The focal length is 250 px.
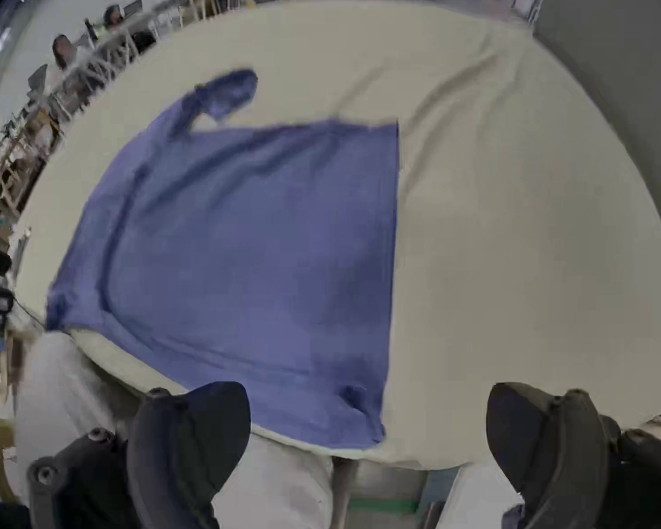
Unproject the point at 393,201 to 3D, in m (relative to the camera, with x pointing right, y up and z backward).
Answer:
(0.069, 0.070, -0.271)

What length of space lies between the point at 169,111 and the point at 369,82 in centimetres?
39.9

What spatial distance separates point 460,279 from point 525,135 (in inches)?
10.82

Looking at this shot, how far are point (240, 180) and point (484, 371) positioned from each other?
0.359m

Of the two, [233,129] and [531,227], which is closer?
[531,227]

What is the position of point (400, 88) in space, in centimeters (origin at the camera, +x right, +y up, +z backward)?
(10.2, 28.5, -33.4)

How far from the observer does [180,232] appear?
29.5 cm

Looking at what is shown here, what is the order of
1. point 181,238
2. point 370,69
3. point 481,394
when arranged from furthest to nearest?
point 370,69
point 181,238
point 481,394

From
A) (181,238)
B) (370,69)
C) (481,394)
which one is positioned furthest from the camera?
(370,69)

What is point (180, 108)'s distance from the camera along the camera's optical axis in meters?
0.392

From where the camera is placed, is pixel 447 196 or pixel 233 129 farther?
pixel 233 129

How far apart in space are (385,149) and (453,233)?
13.3 cm

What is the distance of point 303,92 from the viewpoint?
34.8cm

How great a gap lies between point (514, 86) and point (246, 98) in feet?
1.706

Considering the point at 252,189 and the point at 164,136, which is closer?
the point at 252,189

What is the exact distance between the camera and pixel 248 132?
1.069 ft

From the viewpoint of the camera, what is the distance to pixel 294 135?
12.20 inches

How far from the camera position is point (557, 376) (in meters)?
0.201

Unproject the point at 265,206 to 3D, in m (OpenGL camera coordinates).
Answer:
(-0.076, 0.067, -0.285)

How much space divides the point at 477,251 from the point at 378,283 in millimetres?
117

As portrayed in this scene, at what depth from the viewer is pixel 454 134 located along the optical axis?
0.941 feet

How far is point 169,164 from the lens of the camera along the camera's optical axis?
0.328 meters

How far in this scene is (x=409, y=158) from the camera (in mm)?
277
